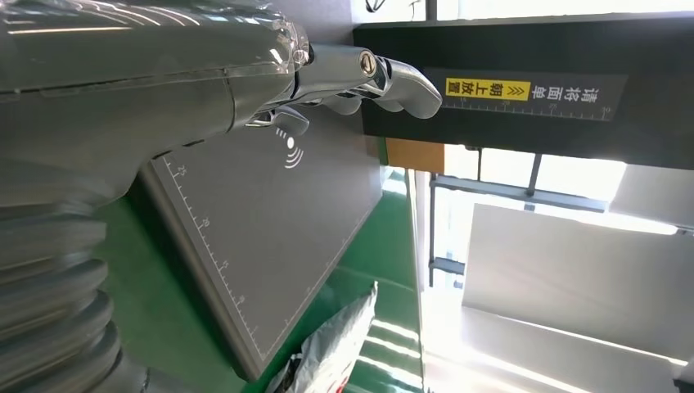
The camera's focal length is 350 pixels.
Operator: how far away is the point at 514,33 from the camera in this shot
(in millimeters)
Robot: The camera is 337 mm from the point at 514,33.
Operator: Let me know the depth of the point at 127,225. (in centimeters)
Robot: Approximately 24.1 cm.
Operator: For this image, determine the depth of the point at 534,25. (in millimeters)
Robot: Looks like 326 mm.
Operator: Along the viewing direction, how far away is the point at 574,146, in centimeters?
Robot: The depth is 36.3 cm.
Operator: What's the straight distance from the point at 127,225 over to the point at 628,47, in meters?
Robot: ~0.425 m
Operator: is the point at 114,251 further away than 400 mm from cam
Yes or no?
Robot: No.
